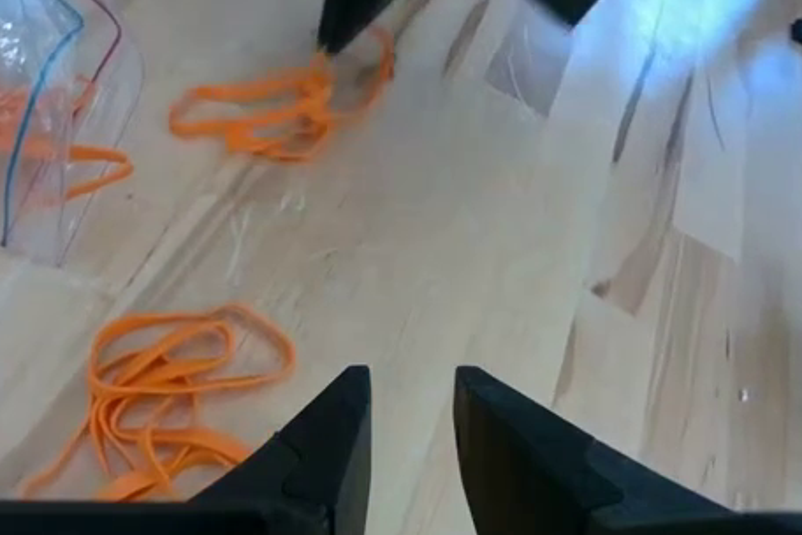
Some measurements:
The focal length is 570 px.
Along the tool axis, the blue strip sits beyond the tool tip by 188 millimetres.
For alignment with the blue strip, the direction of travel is left.
